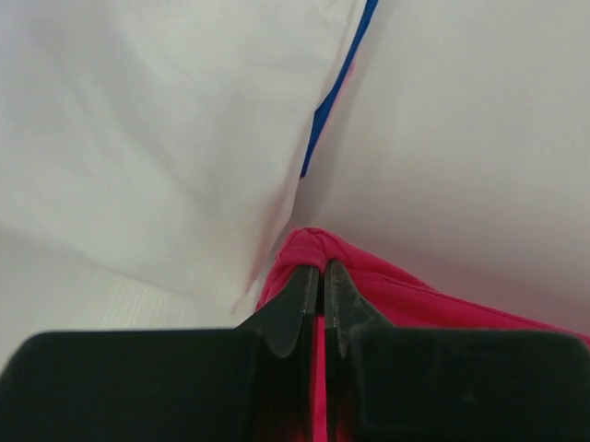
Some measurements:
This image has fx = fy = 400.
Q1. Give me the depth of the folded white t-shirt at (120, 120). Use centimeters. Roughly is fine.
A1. Approx. 20 cm.

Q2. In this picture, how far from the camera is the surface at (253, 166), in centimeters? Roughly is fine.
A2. Approx. 20 cm.

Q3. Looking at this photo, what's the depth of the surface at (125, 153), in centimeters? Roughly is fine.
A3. Approx. 20 cm.

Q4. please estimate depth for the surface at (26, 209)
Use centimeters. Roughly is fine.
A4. Approx. 20 cm.

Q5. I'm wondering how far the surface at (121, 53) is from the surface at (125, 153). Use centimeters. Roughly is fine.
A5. Approx. 5 cm.

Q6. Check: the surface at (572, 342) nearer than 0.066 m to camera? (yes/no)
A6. Yes.

